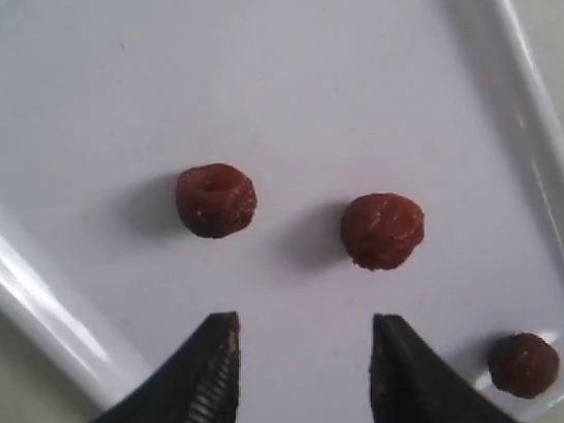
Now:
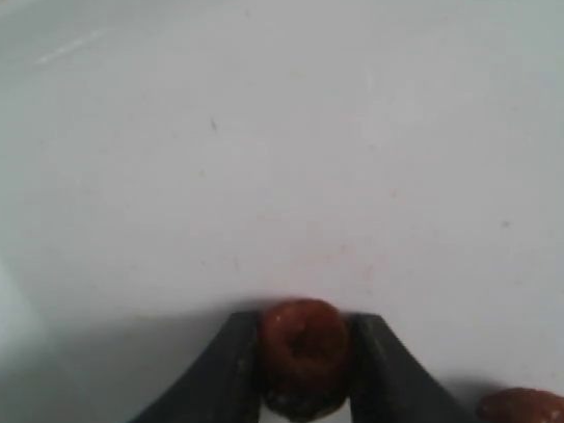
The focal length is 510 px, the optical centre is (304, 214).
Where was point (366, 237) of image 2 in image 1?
[241, 113]
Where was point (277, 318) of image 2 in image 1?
[188, 176]
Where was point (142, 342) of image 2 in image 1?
[97, 216]
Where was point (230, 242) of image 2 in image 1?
[147, 131]
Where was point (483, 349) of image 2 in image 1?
[333, 181]
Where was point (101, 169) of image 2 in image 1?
[43, 89]
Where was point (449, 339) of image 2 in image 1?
[310, 177]
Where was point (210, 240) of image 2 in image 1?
[133, 131]
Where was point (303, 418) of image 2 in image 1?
[221, 233]
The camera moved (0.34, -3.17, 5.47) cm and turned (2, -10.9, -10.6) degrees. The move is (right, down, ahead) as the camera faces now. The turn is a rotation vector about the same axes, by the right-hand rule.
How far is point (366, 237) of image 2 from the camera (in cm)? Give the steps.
Match in image 1: (241, 113)
Lens distortion: small
Without the rotation = (241, 113) rotated by (-2, 10.9, 10.6) degrees = (356, 131)
Shift in y = 131 - 237 = -106 px
Pixels from centre = 131 - 214 = -83 px
Depth = (focal length * move down - pixels from centre * move ahead) / shift = (510 * (-3.17) - (-83) * 5.47) / (-106) = (-1616.7 - (-454.01)) / (-106) = -1162.69 / (-106) = 11.0 cm
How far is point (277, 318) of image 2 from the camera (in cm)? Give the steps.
Match in image 1: (188, 176)
Lens distortion: small
Without the rotation = (188, 176) rotated by (-2, 10.9, 10.6) degrees = (294, 183)
Shift in y = 183 - 318 = -135 px
Pixels from centre = 183 - 214 = -31 px
Depth = (focal length * move down - pixels from centre * move ahead) / shift = (510 * (-3.17) - (-31) * 5.47) / (-135) = (-1616.7 - (-169.57)) / (-135) = -1447.13 / (-135) = 10.7 cm
